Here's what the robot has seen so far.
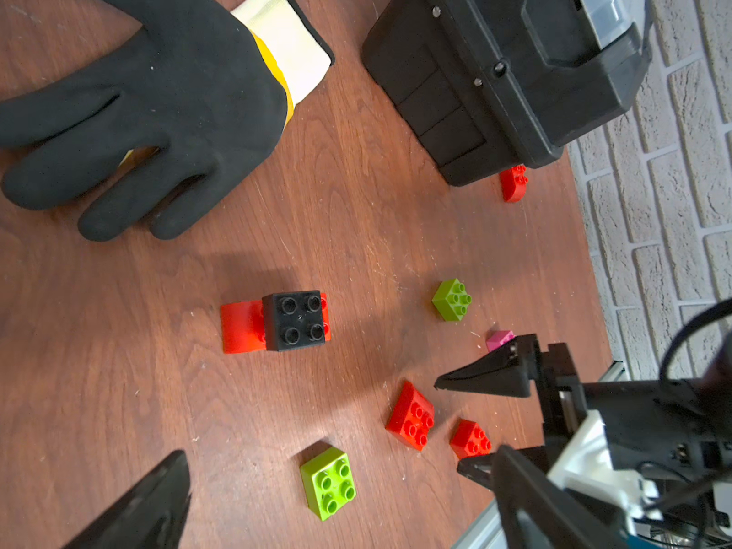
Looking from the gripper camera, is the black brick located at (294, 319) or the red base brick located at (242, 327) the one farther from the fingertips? the red base brick
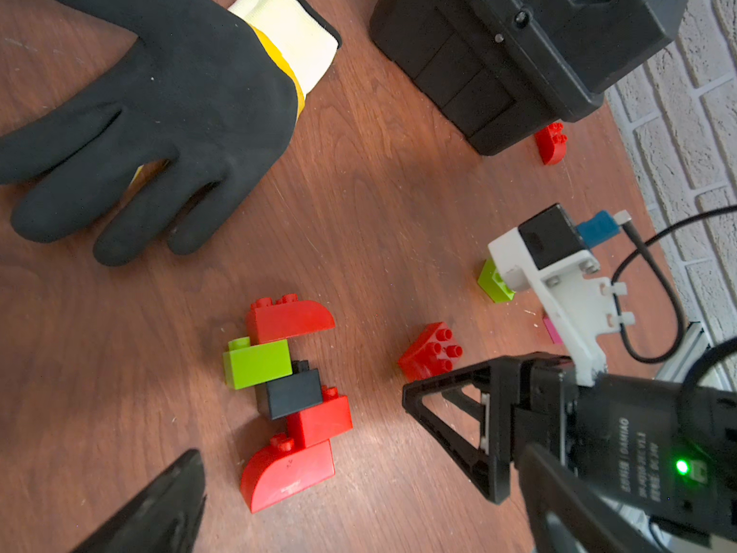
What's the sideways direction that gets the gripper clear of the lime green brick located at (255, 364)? right
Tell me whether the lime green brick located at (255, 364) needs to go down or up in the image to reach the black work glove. up
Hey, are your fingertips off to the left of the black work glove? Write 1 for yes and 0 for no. 0
